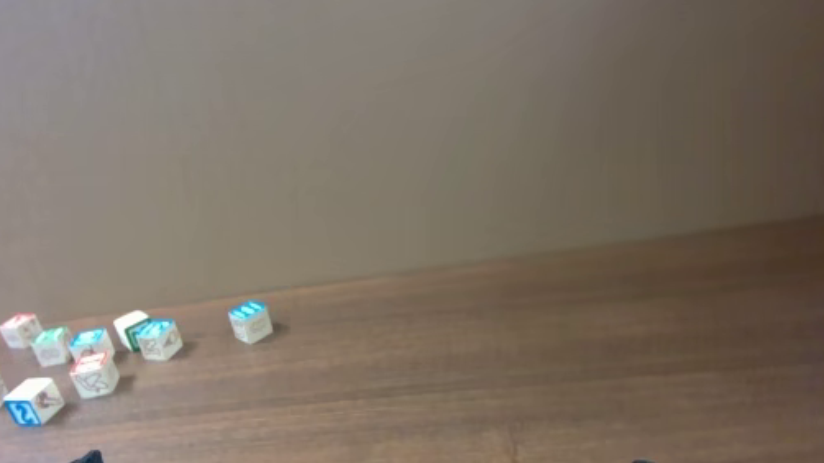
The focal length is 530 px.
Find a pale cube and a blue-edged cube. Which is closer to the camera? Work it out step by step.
Pale cube: pixel (35, 401), depth ≈ 45.9 cm
Blue-edged cube: pixel (160, 339), depth ≈ 52.7 cm
Compare the depths: 45.9 < 52.7
Closer: pale cube
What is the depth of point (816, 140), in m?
0.550
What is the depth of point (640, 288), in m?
0.509
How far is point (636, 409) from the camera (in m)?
0.363
